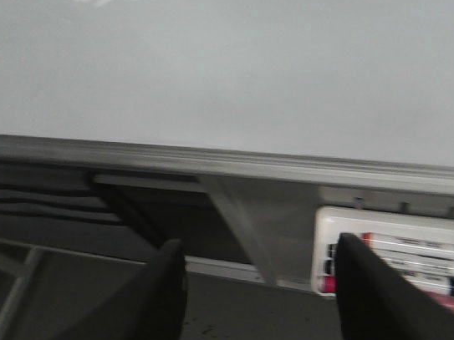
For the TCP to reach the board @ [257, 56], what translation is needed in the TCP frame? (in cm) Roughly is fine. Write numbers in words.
left: zero centimetres, then up: four centimetres, then forward: sixteen centimetres
